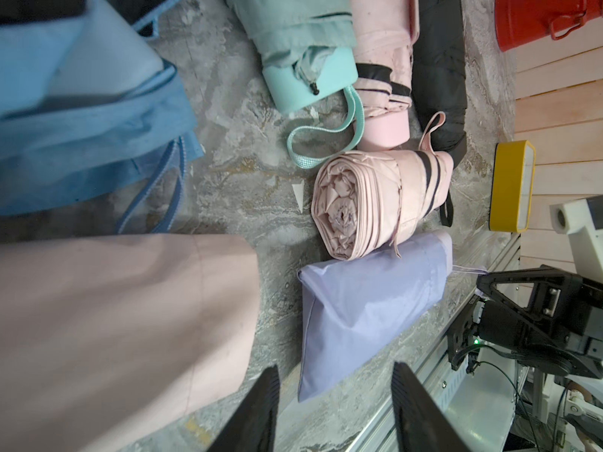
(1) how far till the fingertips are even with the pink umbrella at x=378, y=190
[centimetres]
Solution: 8.3 cm
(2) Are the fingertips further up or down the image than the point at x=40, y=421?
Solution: Up
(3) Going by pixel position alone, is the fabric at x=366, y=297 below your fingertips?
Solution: No
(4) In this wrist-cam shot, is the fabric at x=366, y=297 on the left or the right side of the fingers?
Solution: Right
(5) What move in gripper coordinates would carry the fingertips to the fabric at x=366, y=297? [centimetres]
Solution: 2.0 cm right, then 2.4 cm down, then 6.9 cm forward
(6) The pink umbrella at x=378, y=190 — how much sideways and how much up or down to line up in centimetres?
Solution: 2.5 cm right, then 4.0 cm up
